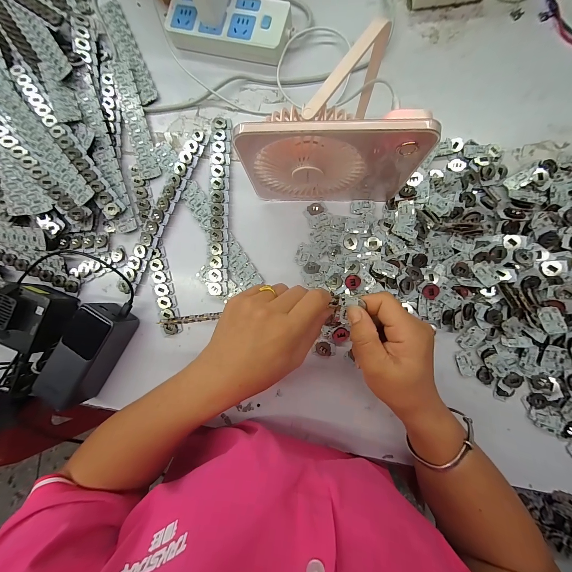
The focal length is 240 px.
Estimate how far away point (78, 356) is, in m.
0.289
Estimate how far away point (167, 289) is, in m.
0.332
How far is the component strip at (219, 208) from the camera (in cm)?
33.1
